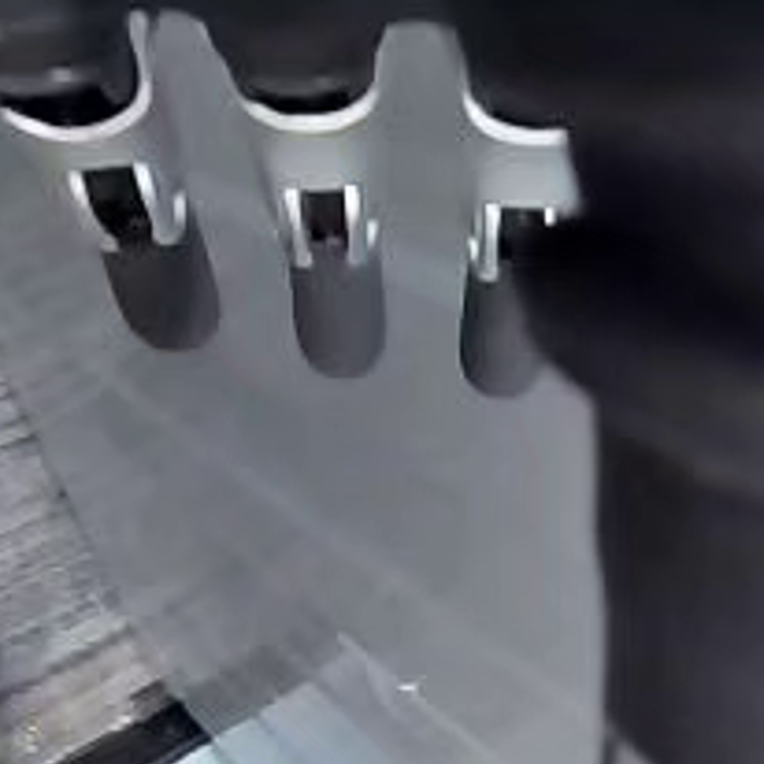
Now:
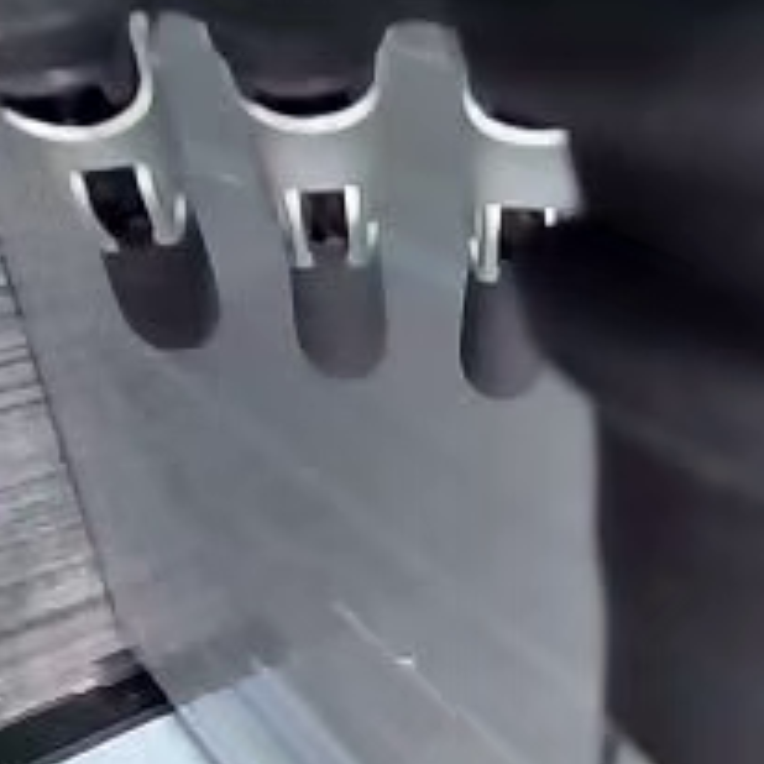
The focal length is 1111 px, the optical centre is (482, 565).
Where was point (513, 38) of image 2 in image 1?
on the gripper
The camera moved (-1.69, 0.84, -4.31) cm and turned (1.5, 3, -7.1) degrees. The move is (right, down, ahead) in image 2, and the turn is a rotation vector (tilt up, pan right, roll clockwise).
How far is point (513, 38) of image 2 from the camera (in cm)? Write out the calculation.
In image 1: it moves with the camera, so can't triangulate
Estimated depth ≈ 5.5 cm
